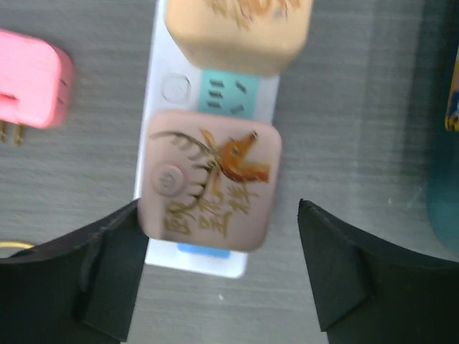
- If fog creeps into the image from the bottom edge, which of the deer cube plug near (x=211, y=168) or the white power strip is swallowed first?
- The deer cube plug
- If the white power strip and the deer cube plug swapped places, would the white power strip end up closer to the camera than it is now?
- Yes
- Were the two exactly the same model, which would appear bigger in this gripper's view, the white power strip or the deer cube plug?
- The deer cube plug
